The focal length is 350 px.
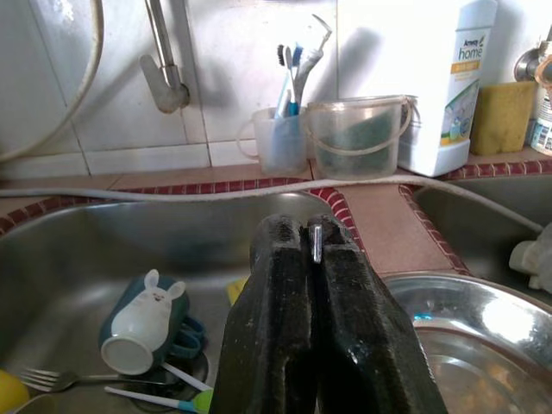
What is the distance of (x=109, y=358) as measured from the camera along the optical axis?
369 mm

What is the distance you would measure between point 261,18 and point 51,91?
306 millimetres

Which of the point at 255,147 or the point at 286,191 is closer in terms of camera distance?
the point at 286,191

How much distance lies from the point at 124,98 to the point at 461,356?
0.489 metres

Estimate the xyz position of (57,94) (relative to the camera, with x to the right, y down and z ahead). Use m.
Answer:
(-0.306, -0.155, 0.479)

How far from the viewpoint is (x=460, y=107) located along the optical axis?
39.6cm

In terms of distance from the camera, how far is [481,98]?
457 millimetres

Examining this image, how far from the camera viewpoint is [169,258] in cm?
49.1

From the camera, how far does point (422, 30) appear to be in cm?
37.8

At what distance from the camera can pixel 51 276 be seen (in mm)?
452

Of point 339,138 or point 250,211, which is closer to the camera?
point 339,138

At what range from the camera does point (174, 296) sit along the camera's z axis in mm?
418

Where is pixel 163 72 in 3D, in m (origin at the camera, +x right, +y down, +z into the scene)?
(-0.144, -0.168, 0.434)

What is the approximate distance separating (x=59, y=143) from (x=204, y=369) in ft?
1.267

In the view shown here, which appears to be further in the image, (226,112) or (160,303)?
(226,112)

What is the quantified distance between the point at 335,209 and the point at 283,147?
4.51 inches

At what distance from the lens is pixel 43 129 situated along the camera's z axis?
501mm
